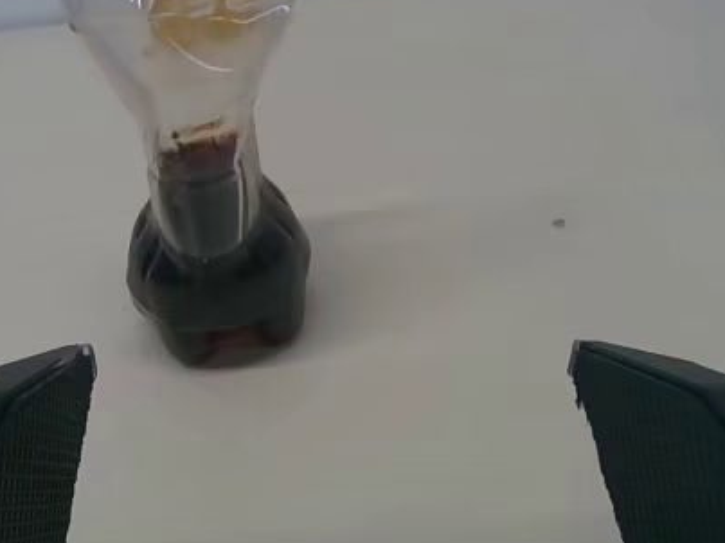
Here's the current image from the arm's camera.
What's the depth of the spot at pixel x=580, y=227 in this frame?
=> 26.3 centimetres
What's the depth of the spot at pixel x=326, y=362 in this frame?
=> 20.8 centimetres
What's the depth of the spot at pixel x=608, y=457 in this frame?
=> 9.6 centimetres
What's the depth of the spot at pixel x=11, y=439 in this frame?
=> 6.9 centimetres
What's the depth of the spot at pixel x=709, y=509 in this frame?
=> 7.6 centimetres
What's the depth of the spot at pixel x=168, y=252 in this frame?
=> 19.0 centimetres
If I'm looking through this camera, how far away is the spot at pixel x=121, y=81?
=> 16.7 centimetres
